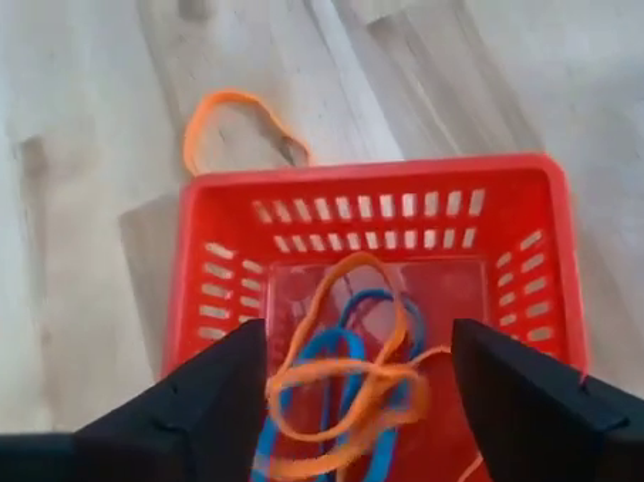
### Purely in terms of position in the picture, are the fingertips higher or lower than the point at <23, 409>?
higher

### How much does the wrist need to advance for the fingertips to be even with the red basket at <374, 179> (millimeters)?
38 millimeters

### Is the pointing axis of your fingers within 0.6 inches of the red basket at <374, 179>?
no

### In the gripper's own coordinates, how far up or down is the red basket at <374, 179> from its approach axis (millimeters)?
up 29 millimeters

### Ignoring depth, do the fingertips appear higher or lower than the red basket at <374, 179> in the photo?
lower

